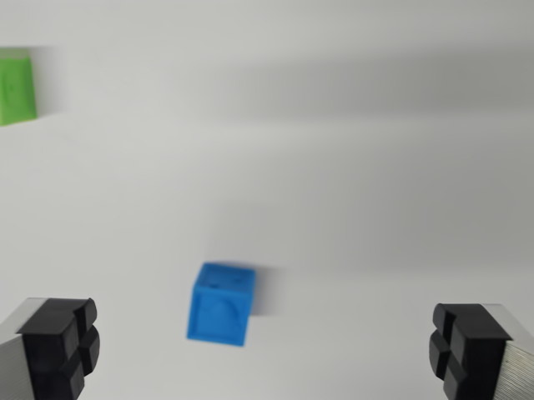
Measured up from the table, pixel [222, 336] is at 0.05m.
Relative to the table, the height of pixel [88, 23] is 0.00m.
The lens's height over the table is 0.39m.
